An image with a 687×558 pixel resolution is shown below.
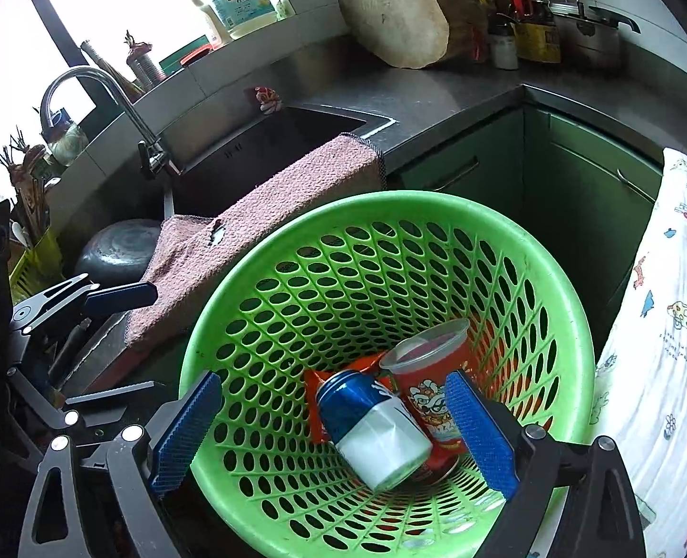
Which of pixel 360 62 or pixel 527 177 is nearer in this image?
pixel 527 177

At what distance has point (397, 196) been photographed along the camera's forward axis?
0.747 ft

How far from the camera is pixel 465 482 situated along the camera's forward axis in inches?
7.46

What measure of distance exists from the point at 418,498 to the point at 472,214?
247 mm

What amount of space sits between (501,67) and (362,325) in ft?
2.042

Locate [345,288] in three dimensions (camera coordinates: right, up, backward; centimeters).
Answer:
(0.2, -1.0, -30.2)

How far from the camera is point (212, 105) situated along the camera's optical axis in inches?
23.20

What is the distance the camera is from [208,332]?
0.213 metres

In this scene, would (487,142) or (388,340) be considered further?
(487,142)

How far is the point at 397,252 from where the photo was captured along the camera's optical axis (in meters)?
0.268

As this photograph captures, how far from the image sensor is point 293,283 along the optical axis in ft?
0.890

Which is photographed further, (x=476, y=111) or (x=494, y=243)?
(x=476, y=111)

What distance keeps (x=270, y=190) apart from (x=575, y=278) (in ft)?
2.290

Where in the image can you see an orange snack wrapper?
(311, 389)

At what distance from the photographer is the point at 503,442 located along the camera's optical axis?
65 mm

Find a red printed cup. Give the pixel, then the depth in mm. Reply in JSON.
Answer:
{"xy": [432, 387], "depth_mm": 223}

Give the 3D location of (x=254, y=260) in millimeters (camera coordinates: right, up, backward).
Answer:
(-75, 16, -240)

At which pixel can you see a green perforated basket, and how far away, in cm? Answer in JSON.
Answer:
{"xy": [403, 202], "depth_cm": 22.7}

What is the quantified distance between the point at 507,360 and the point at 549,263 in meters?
0.107

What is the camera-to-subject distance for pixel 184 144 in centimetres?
60.6
